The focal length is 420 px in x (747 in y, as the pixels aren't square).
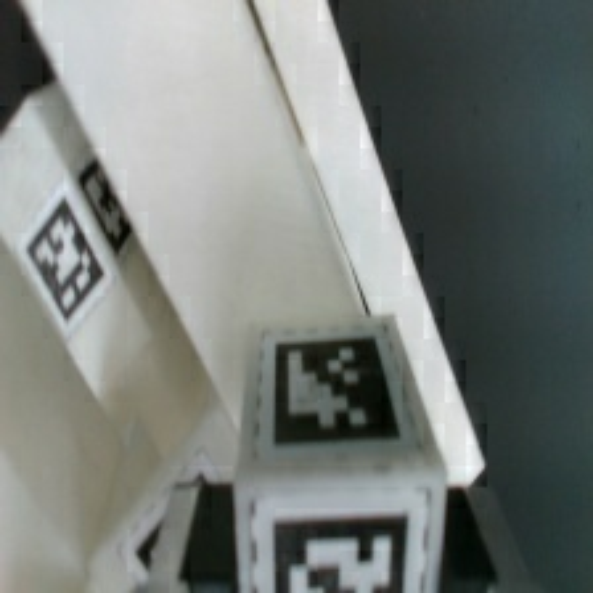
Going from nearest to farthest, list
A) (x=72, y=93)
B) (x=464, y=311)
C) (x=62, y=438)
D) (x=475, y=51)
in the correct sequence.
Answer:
(x=72, y=93), (x=62, y=438), (x=475, y=51), (x=464, y=311)

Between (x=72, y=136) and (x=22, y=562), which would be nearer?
(x=22, y=562)

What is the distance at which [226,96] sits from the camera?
0.077 m

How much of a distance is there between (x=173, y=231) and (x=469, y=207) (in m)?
0.151

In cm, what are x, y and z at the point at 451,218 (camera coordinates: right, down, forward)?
(6.9, -1.9, 19.1)

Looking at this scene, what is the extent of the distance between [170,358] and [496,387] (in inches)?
6.21

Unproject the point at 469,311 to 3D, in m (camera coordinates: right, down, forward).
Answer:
(0.081, 0.005, 0.202)

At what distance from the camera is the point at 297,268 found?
0.277 ft

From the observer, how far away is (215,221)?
8.1 cm

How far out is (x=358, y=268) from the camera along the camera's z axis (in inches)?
6.26

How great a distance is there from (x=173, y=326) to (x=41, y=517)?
3.41 inches

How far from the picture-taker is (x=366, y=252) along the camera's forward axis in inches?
6.22

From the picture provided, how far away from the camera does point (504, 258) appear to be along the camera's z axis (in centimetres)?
19.8

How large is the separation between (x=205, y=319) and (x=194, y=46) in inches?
1.16

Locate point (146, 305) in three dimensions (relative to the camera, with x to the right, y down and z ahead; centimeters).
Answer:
(-6.0, 0.3, 16.3)

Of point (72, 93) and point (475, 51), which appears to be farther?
point (475, 51)

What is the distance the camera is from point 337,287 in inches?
3.39

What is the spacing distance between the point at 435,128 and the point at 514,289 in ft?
0.204

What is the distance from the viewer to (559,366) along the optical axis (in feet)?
0.697

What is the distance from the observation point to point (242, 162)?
0.079m

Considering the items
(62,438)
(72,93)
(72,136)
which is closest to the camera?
(72,93)

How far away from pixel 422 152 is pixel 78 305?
0.142m

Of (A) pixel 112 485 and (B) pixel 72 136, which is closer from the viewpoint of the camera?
(A) pixel 112 485
